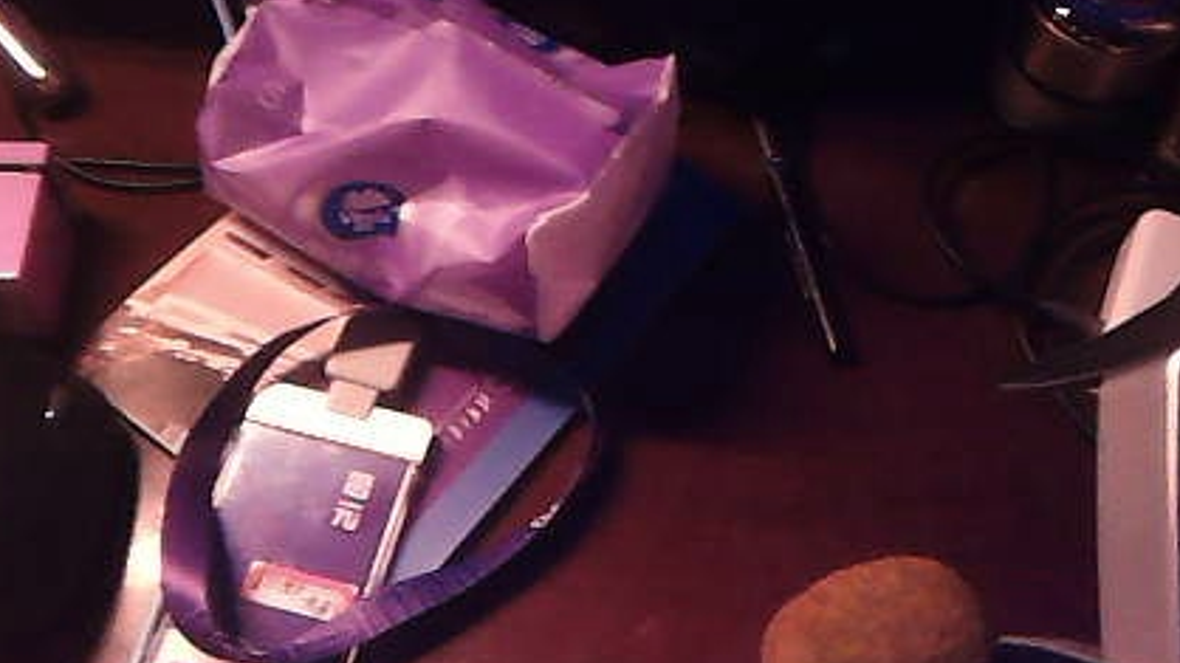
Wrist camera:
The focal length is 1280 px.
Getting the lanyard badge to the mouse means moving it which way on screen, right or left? left
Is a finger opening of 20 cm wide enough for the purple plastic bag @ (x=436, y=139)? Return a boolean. true
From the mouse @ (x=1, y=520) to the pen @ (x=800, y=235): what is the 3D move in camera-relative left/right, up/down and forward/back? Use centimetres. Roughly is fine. right by 24, up by 9, forward by 12
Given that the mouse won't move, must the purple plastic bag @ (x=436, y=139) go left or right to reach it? left
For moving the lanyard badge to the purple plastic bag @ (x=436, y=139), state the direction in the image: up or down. up
